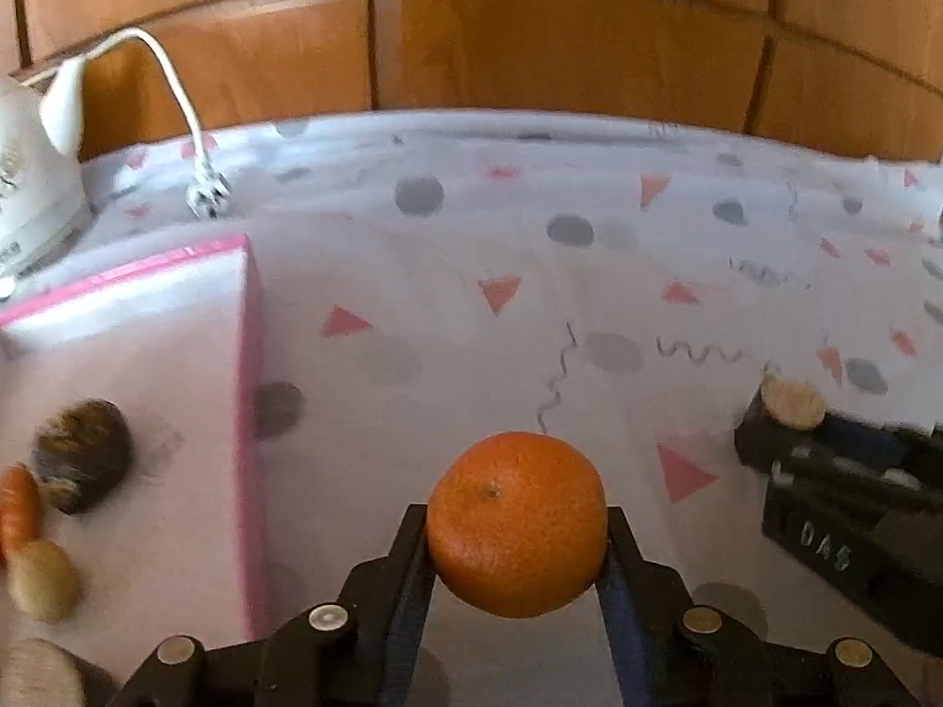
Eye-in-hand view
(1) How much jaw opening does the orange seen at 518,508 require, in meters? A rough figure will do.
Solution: 0.04 m
